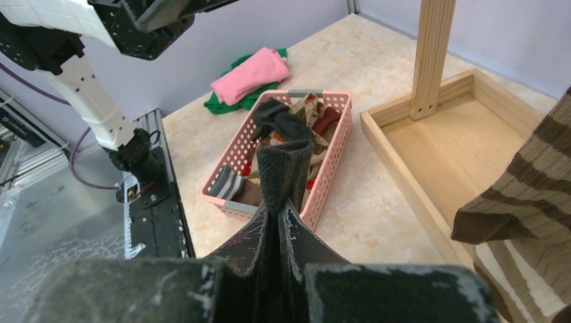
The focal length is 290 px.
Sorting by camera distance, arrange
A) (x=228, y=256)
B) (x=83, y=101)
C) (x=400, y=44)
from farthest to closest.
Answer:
(x=400, y=44) > (x=83, y=101) > (x=228, y=256)

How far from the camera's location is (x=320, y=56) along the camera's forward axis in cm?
83.9

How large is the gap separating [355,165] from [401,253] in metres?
0.185

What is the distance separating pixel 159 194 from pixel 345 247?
436 mm

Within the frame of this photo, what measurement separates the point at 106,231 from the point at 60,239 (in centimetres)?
13.2

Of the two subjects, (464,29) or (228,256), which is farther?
(464,29)

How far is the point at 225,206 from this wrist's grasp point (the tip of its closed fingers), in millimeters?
357

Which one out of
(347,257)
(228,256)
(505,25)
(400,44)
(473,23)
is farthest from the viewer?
(400,44)

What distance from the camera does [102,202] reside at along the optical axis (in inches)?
27.94

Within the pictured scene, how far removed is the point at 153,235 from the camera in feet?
1.955

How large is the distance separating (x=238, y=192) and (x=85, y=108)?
30.7cm

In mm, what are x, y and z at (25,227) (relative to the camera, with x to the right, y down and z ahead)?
(-670, 164, 741)

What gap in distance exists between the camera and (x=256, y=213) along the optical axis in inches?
4.66

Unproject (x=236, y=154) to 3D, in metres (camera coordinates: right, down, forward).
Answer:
(-0.101, -0.018, 0.590)

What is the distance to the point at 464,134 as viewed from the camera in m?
0.522

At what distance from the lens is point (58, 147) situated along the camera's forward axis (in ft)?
2.850

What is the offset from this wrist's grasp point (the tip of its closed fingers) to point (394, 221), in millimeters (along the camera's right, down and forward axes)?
(178, 73, 317)

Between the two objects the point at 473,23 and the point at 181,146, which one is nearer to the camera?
the point at 473,23

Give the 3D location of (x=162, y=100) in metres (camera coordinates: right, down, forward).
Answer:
(-0.394, -0.202, 0.929)

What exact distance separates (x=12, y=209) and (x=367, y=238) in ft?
3.155

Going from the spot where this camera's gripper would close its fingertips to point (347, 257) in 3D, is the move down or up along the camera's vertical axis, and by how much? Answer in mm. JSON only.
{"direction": "down", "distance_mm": 126}

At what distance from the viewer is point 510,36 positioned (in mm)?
562

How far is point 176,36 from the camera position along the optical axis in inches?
11.65

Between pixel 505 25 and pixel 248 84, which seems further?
pixel 248 84

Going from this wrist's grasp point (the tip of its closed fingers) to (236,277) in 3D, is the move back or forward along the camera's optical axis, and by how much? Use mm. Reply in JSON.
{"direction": "back", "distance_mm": 108}

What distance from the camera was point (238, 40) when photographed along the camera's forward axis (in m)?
0.908

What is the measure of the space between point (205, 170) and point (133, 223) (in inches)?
7.47
